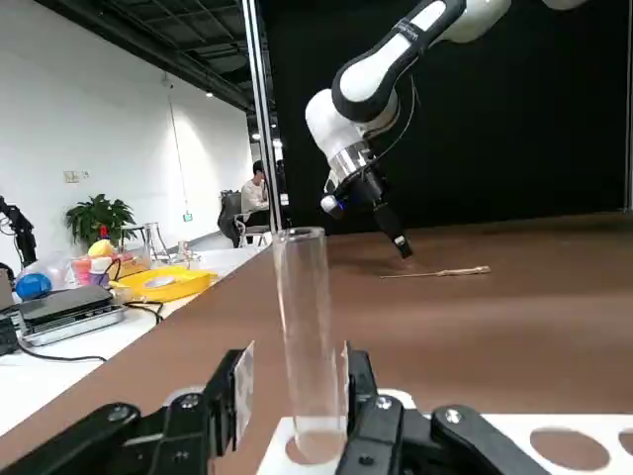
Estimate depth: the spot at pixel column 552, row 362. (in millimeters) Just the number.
365
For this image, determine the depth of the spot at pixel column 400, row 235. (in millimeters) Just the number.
774
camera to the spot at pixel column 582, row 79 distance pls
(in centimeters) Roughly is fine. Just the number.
117
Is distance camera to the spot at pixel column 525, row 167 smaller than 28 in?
No
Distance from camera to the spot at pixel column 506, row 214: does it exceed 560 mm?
Yes
